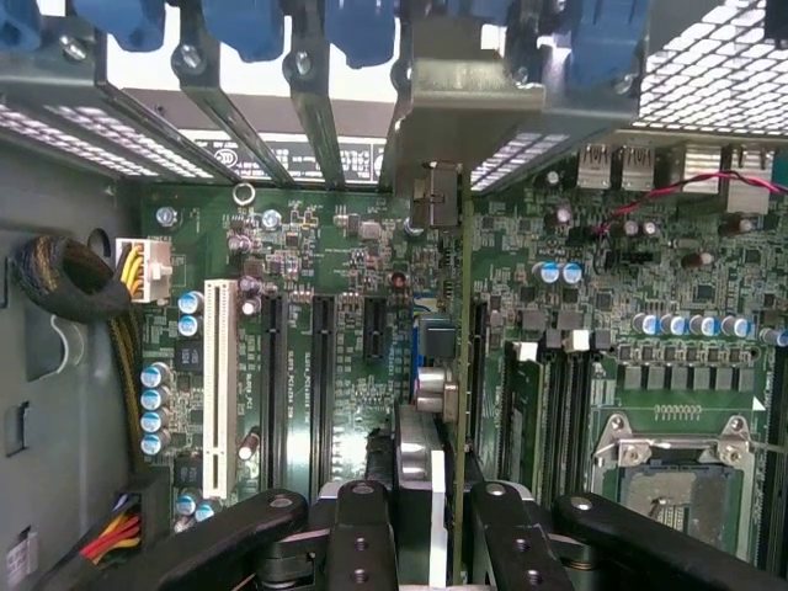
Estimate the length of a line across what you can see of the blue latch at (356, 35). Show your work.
Real size ≈ 1.1 cm
Opposite edges: (326, 35), (394, 35)
Size in the image = 394 - 326 = 68 px
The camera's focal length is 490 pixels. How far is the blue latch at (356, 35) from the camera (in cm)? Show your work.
Distance = focal length × real size / size in the image = 490 × 1.1 / 68 = 7.9 cm
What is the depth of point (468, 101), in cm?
8.9
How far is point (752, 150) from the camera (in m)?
0.177
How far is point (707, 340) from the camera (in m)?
0.212
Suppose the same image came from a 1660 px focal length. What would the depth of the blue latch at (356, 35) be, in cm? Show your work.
Distance = focal length × real size / size in the image = 1660 × 1.1 / 68 = 26.9 cm
